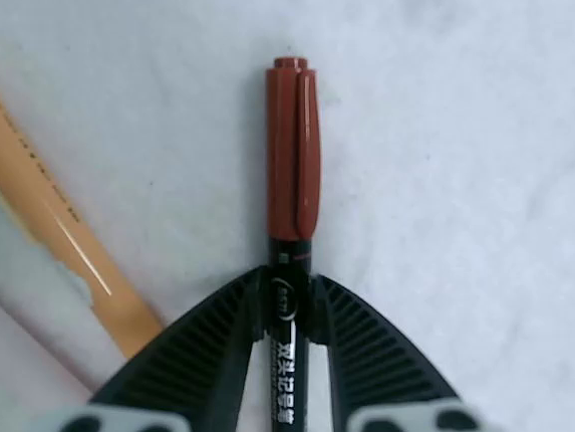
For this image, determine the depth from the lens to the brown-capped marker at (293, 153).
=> 113 millimeters
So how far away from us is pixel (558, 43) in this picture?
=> 112 millimeters
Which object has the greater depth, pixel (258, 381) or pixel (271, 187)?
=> Pixel (258, 381)
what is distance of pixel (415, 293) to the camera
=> 133 millimeters
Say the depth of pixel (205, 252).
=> 131 millimeters
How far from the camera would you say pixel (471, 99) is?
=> 116 millimeters
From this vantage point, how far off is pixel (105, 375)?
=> 139 millimeters
